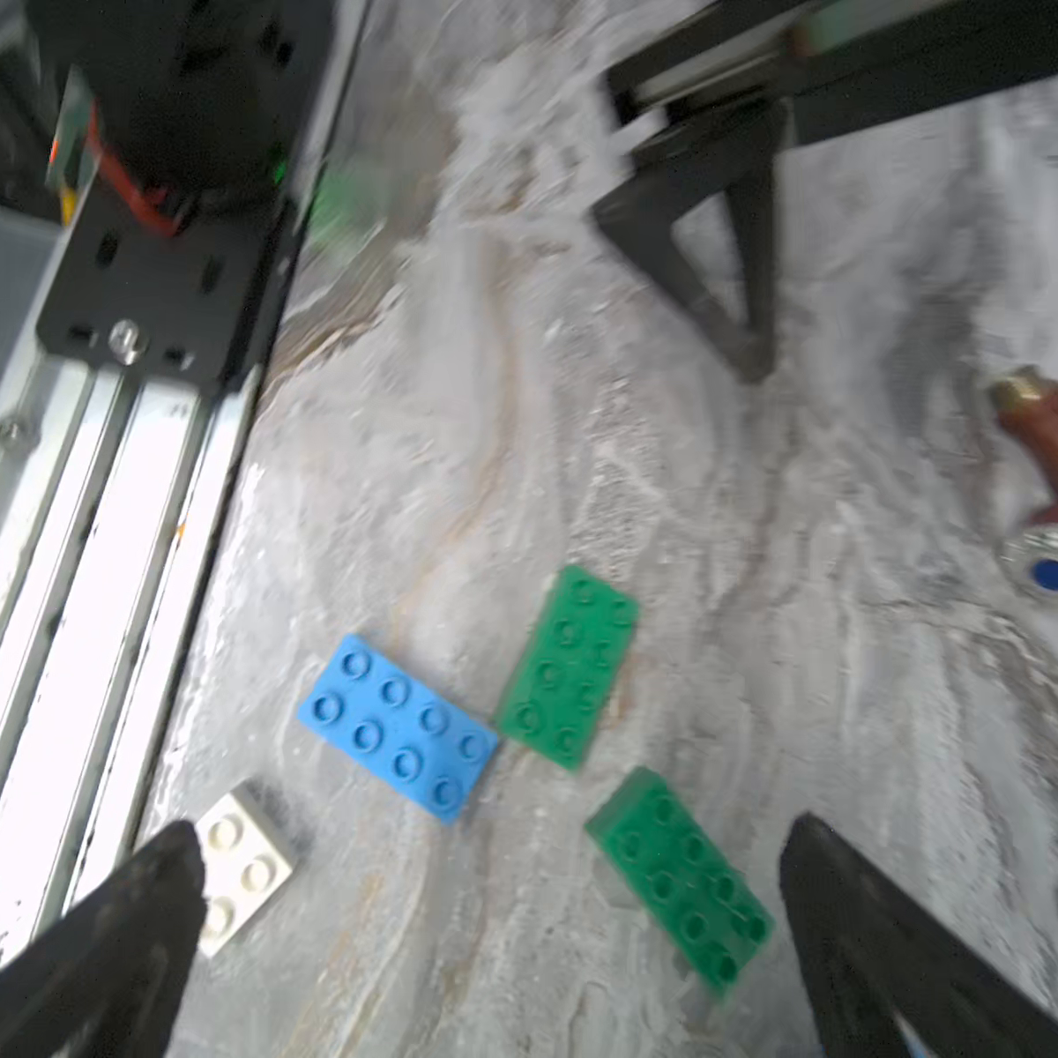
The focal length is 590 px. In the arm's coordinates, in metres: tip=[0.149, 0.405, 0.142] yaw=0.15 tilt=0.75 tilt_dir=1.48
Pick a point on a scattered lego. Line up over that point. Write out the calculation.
Scattered lego: at (398, 726)
Going straight down, the gripper lands at: (431, 762)
Offset right in the image ≈ -0.012 m
Offset up in the image ≈ 0.011 m
Image right, in the arm's axes = (cos(yaw), sin(yaw)) = (cos(0.15), sin(0.15)) = (0.989, 0.149)
Image up, in the arm's axes = (-sin(yaw), cos(yaw)) = (-0.149, 0.989)
Move = offset right × image right + offset up × image up = -0.012 × (0.989, 0.149) + 0.011 × (-0.149, 0.989) = (-0.014, 0.009) m
Target = tip + move = (0.149, 0.405) + (-0.014, 0.009) = (0.135, 0.414) m
Distance to move = √((-0.014)² + 0.009²) = 0.017 m
Lined up to begin with (within 0.02 m)? 0.017 < 0.02, so yes
